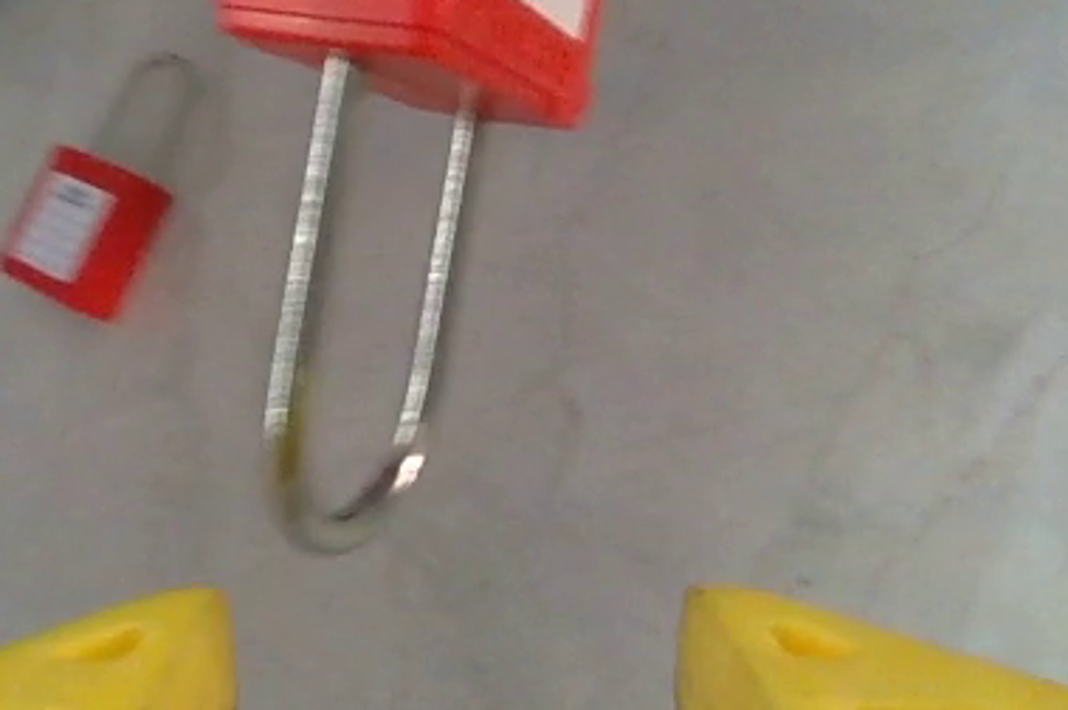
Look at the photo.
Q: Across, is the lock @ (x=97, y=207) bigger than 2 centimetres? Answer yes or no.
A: Yes
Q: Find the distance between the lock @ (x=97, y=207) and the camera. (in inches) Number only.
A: 13.3
